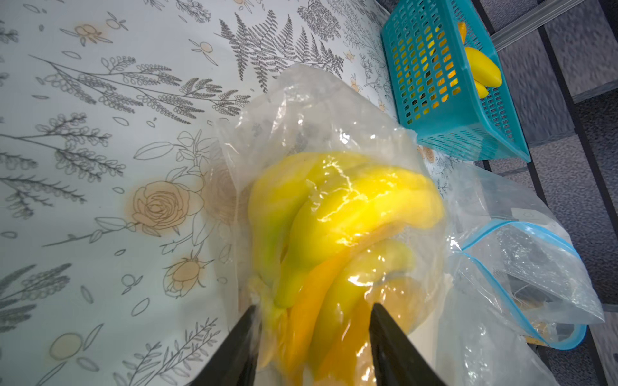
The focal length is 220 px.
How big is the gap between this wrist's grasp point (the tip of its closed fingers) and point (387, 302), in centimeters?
3.5

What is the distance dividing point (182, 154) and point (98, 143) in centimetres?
3.8

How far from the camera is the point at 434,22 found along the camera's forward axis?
0.279 metres

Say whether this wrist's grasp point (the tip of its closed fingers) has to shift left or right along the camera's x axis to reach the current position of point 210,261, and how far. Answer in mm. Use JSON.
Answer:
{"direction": "left", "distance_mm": 63}

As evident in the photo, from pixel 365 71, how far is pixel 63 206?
32.7 centimetres

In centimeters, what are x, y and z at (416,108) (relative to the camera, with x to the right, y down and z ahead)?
(14.8, -11.0, 30.9)

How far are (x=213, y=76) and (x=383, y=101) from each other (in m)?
0.244

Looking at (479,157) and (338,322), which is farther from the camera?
(479,157)

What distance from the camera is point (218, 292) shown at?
13.1 centimetres

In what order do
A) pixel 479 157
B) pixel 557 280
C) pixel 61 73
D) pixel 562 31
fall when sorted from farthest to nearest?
1. pixel 562 31
2. pixel 479 157
3. pixel 557 280
4. pixel 61 73

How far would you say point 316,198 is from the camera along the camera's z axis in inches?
3.58

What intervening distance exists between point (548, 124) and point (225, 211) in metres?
0.750

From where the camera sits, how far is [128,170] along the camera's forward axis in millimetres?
118

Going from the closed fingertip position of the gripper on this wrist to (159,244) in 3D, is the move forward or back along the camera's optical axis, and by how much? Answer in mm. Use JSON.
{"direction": "forward", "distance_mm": 23}

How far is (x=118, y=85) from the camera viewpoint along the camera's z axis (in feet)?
0.404

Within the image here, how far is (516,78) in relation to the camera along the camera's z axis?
56.8 cm

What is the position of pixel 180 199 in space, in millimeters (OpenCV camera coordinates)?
(-79, 5, 130)

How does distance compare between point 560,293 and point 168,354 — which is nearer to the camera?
point 168,354

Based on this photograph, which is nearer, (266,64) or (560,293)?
(266,64)

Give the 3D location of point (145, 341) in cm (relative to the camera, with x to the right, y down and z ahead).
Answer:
(-8.2, 6.9, 10.7)

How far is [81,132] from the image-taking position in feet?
0.358

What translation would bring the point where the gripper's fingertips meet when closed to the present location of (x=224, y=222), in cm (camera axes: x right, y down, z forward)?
(-5.8, -3.1, 4.8)

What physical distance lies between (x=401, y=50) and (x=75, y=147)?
14.96 inches

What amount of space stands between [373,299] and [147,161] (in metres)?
0.138

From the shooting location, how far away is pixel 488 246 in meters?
0.252

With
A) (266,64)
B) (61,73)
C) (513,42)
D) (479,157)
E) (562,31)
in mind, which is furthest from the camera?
(513,42)

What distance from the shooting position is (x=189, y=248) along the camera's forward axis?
0.127 meters
